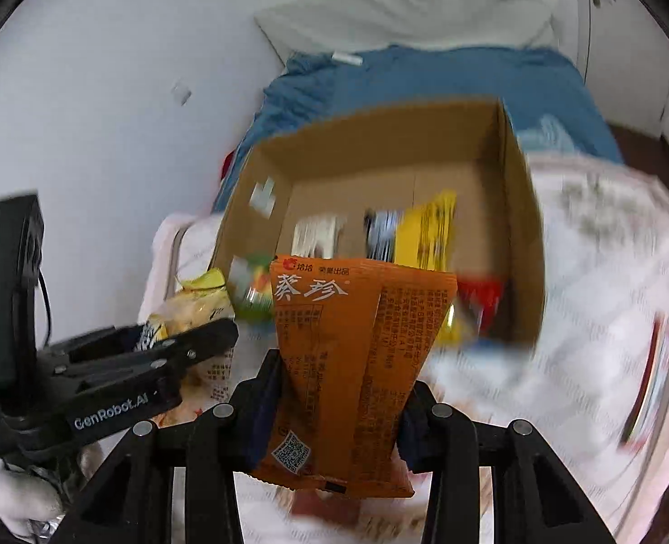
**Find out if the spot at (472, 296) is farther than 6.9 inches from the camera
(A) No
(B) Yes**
B

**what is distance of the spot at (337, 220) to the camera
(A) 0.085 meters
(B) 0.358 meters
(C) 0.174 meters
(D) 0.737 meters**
B

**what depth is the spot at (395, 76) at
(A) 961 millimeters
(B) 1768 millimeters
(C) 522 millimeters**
A

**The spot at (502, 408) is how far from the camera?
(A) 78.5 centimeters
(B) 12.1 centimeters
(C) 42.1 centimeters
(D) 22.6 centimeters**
D

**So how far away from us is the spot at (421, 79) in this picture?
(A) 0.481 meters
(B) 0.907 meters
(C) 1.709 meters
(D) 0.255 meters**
B

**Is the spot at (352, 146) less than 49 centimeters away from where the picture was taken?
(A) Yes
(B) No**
A

